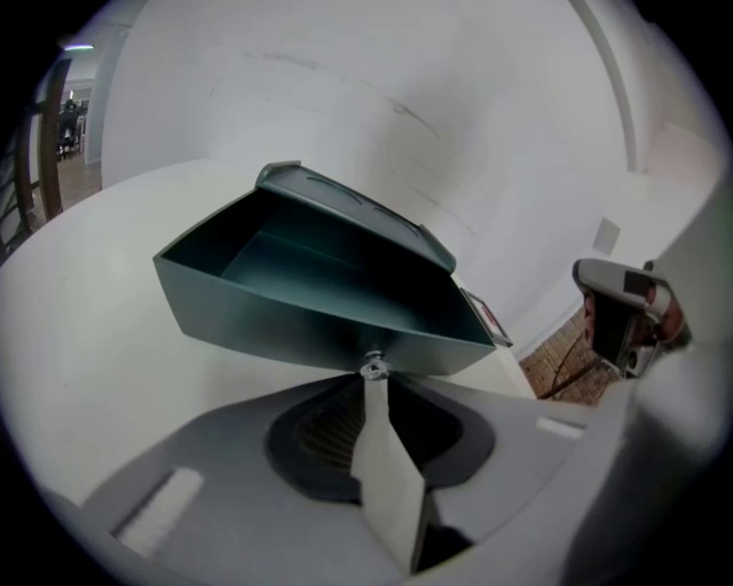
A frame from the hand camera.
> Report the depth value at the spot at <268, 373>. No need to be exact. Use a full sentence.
The spot at <268, 373> sits 9 centimetres from the camera.
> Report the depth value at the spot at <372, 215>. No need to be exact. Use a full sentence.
The spot at <372, 215> sits 20 centimetres from the camera.
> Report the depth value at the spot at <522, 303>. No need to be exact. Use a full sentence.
The spot at <522, 303> sits 86 centimetres from the camera.
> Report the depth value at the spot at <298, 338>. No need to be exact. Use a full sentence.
The spot at <298, 338> sits 10 centimetres from the camera.
